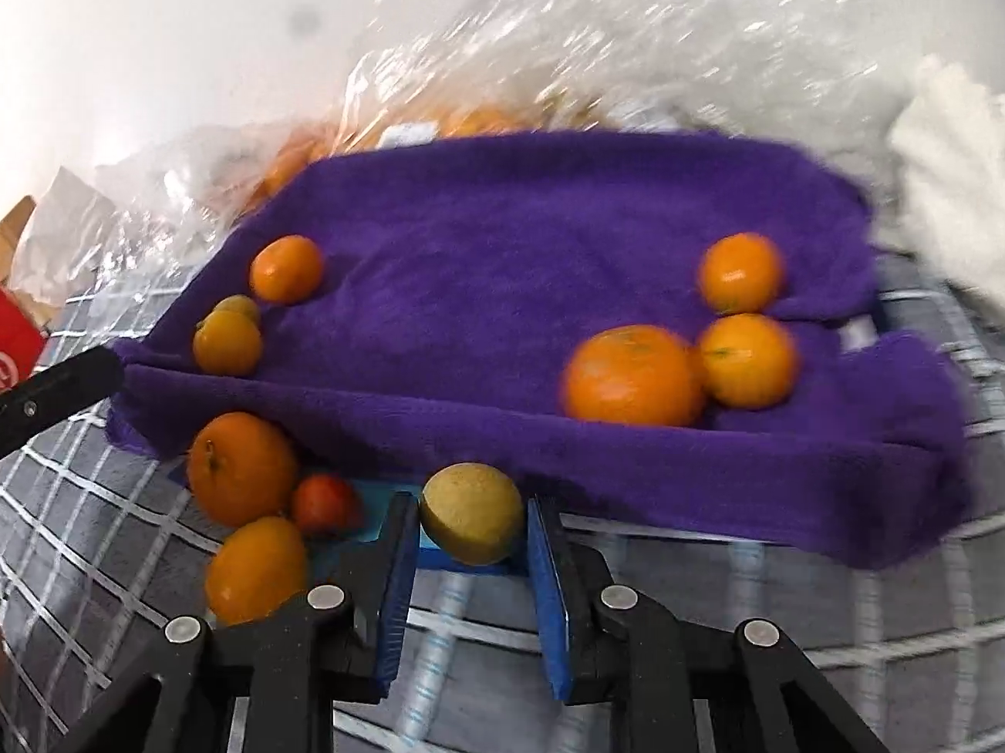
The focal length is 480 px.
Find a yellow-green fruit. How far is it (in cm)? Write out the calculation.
Pixel: (469, 507)
Edges: (420, 514), (524, 514)
Apparent span = 524 − 420 = 104 px
Real span ≈ 2.5 cm
Distance from the camera = focal length × real span / apparent span = 480 × 2.5 / 104 = 11.5 cm
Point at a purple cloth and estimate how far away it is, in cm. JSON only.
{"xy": [473, 260], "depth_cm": 23.3}
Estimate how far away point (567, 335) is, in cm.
18.6
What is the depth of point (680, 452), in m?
0.112
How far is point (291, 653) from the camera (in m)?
0.063
